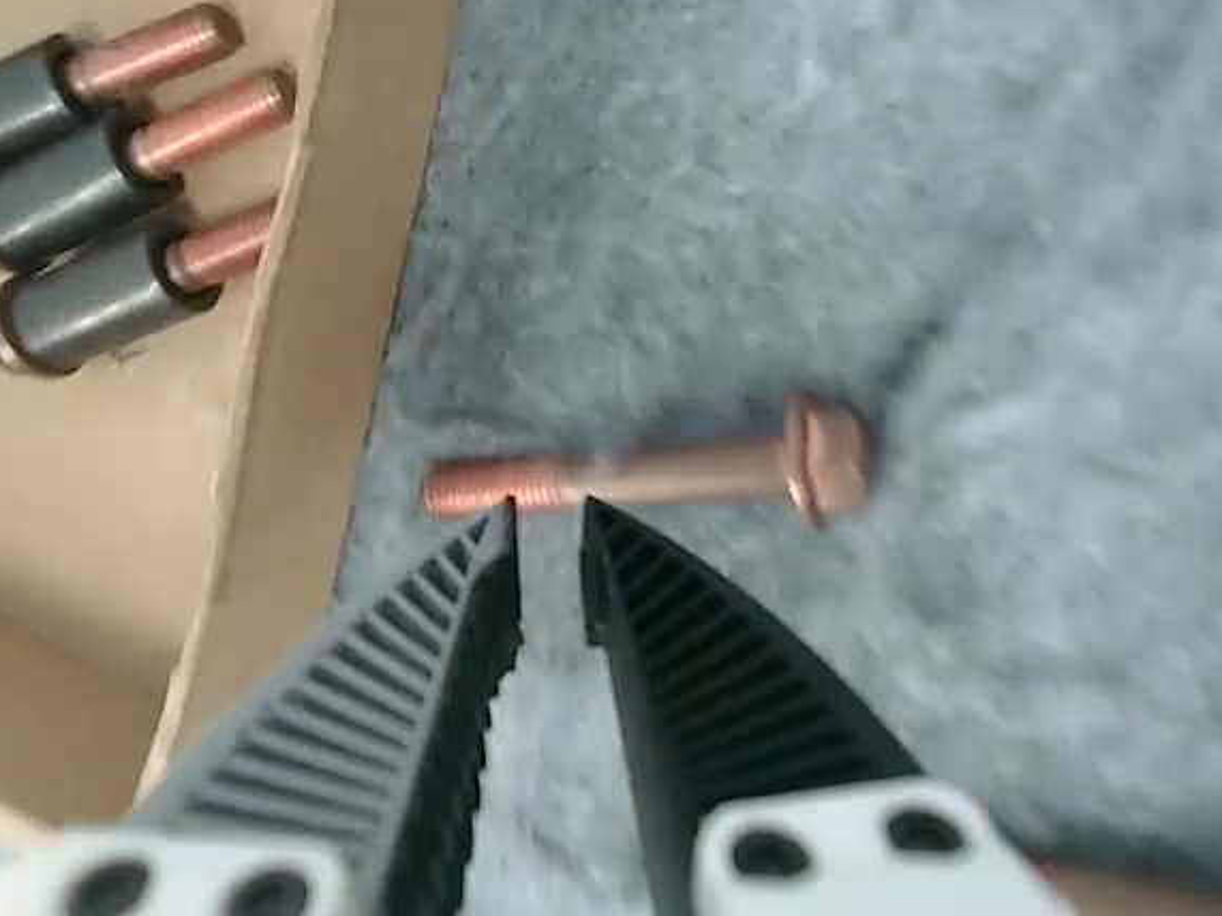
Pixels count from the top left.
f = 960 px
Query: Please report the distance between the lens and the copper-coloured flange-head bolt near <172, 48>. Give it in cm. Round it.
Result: around 19 cm
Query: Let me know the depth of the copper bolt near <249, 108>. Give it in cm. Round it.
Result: around 18 cm
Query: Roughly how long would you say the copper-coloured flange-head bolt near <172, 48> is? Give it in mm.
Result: around 36 mm
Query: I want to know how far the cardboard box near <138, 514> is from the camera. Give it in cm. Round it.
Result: around 22 cm
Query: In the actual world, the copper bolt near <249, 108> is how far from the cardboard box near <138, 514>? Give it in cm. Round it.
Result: around 10 cm
